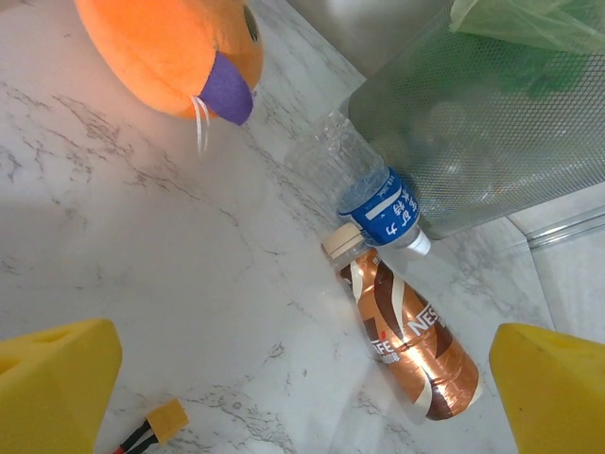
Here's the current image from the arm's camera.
Not the length, the width: how wide is the brown nescafe bottle? 5.3 cm.
which is nearer, the orange plush toy or the brown nescafe bottle The orange plush toy.
Estimate the physical length of the brown nescafe bottle from the picture. 16.2 cm.
